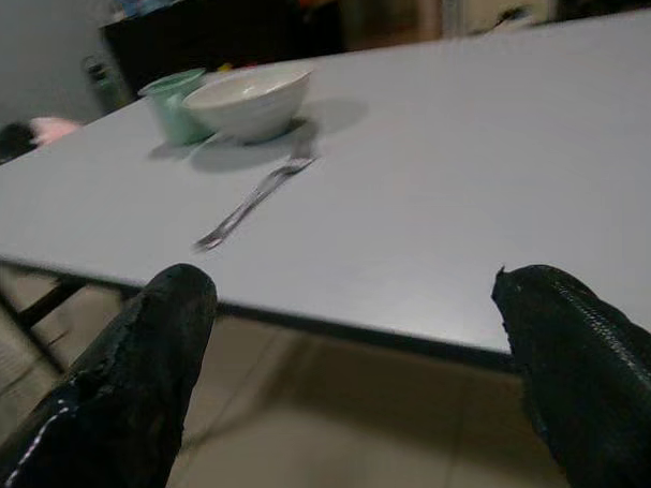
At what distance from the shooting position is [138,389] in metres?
0.065

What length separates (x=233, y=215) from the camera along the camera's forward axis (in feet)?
1.207

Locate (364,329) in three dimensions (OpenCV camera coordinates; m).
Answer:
(0.021, 0.047, 0.241)

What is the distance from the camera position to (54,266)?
0.378 m

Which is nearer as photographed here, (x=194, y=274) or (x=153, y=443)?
(x=153, y=443)

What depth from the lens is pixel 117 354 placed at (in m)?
0.065

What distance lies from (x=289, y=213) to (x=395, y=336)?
0.522ft

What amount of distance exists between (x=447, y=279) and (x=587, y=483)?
188 millimetres

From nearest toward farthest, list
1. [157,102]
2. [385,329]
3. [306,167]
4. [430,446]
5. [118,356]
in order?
[118,356]
[385,329]
[306,167]
[157,102]
[430,446]

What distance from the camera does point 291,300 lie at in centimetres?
27.0

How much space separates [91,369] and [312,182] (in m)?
0.338

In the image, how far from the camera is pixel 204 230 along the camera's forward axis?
0.366m

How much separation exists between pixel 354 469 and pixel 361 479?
2.4 cm

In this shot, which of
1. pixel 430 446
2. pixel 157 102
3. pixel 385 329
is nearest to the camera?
pixel 385 329

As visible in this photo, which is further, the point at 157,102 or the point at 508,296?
the point at 157,102

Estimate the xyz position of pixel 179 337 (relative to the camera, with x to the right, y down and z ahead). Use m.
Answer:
(-0.027, 0.017, 0.080)

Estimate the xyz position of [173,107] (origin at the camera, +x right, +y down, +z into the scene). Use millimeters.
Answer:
(-195, -174, 555)

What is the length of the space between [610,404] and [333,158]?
1.244ft

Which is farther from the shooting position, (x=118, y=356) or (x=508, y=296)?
(x=508, y=296)

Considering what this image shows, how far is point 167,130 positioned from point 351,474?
69.0 centimetres

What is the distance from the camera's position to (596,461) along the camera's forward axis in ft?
0.220

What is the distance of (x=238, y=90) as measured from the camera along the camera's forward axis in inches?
22.36

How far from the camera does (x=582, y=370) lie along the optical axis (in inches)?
2.77
